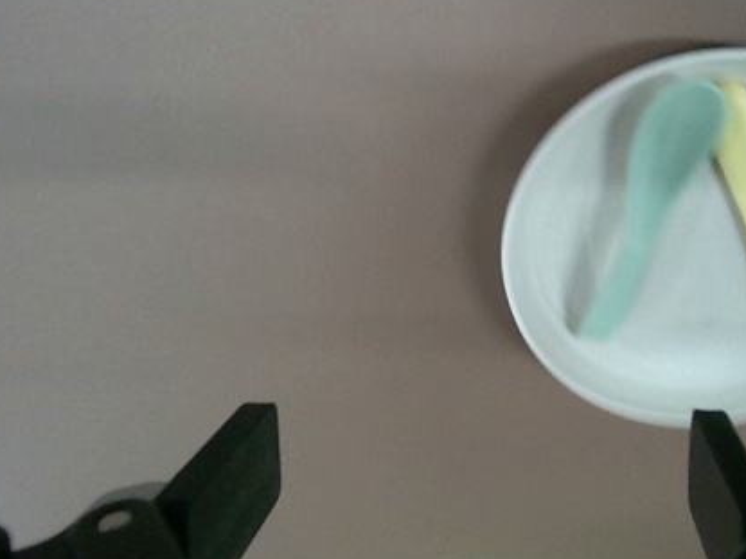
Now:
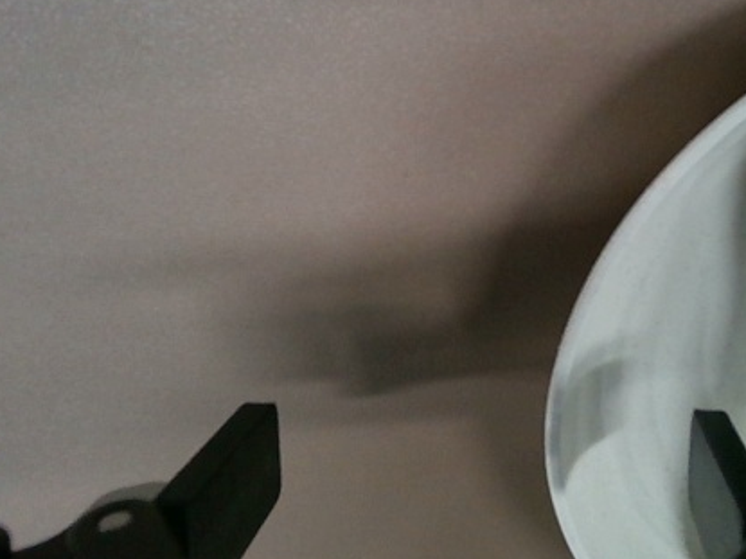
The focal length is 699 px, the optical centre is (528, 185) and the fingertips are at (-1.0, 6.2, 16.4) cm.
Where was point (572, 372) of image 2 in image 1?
[521, 204]
